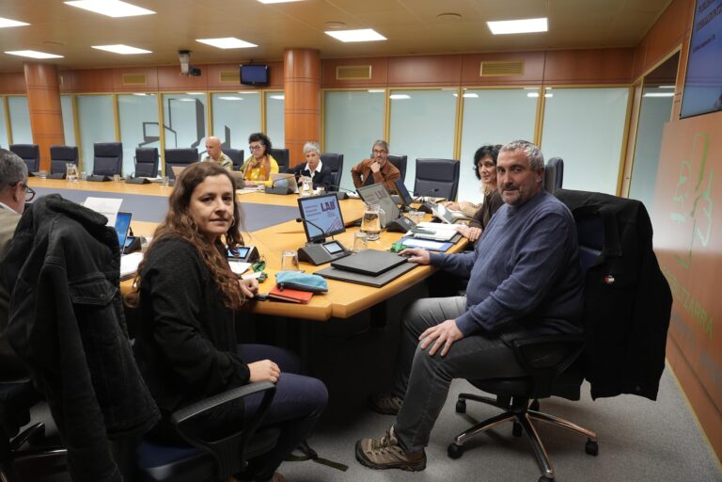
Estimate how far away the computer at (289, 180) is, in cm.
569.4
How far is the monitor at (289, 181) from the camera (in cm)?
569.4
